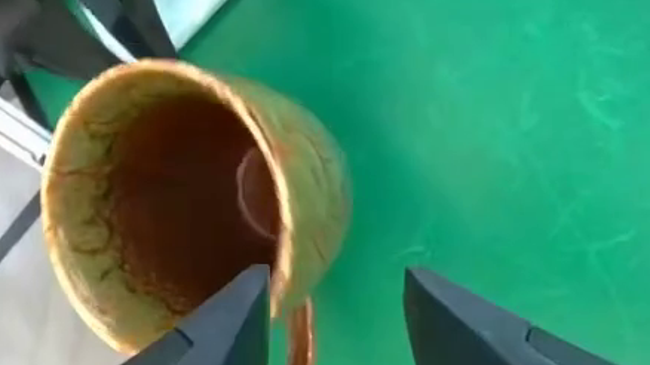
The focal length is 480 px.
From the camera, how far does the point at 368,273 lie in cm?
25.5

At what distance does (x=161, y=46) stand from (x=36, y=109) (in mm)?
221

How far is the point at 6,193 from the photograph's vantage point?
54.01 inches

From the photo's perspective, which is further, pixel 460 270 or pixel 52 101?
pixel 52 101

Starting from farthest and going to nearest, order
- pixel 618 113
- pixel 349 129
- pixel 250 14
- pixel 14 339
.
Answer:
pixel 14 339, pixel 250 14, pixel 349 129, pixel 618 113

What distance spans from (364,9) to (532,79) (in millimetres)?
96

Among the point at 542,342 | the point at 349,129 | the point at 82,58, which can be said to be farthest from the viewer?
the point at 349,129

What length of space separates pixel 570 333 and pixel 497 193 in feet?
0.225

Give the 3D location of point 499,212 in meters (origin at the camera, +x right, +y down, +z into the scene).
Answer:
(0.081, 0.014, 0.229)

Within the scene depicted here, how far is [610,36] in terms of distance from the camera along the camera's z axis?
0.216 m

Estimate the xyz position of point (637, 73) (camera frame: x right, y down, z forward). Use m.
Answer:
(0.132, -0.046, 0.211)

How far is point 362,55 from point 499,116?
0.262 ft

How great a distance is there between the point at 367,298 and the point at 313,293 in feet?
0.103

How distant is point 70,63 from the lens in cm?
18.6

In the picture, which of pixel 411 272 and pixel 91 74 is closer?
pixel 411 272

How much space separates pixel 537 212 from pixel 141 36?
194 mm

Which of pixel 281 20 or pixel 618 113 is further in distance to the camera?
pixel 281 20

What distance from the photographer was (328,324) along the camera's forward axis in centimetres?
26.2

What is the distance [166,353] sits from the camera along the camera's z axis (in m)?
0.061

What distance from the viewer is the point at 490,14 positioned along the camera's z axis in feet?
0.785

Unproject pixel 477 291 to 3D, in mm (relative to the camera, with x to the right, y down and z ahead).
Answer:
(72, 52, 230)

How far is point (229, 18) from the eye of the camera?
1.010 feet

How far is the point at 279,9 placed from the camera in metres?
0.292
